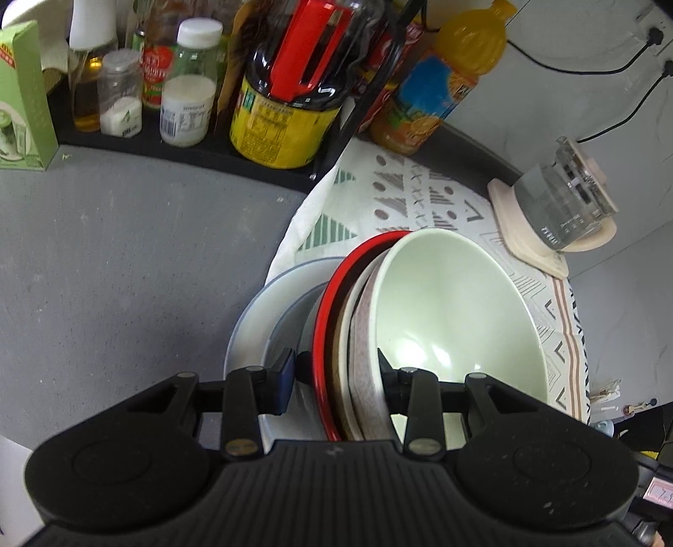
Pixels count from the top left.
whether the point at <335, 239> is farther from the viewer than the nested bowls @ <442, 320>
Answer:
yes
Need depth of the point at <418, 68> from the camera.
Answer:
308 mm
What's the z-distance of the spot @ <253, 324> from the camera?
Answer:
200 mm
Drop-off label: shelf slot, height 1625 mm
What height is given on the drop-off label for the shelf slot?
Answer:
The label gives a height of 1625 mm.
Could you estimate how far the table @ <105, 253> is from the camera?
Answer:
212 mm
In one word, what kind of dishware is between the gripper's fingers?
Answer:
Bowls
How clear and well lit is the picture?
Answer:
The picture is fairly clear and evenly lit, with a bright reflection inside the pale bowl.
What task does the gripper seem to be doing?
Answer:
handling stacked dishes
